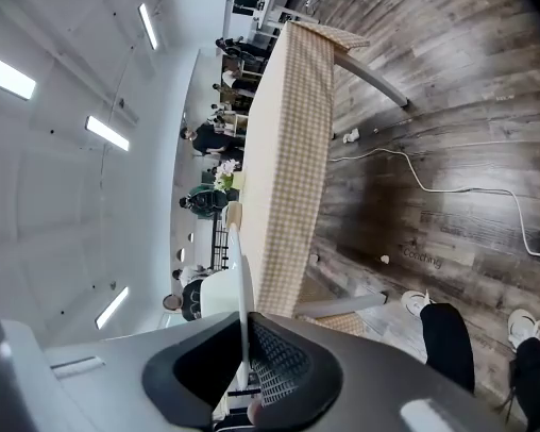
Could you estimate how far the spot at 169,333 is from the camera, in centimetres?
It's 5.7 cm away.

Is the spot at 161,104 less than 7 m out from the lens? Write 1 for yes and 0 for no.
1

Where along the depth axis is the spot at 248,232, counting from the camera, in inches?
It's 28.8 in away.

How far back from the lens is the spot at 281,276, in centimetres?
48.0 cm, roughly.

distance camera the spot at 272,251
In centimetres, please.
That's 47.3 cm.

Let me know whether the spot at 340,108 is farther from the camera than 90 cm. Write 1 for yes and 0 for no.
1

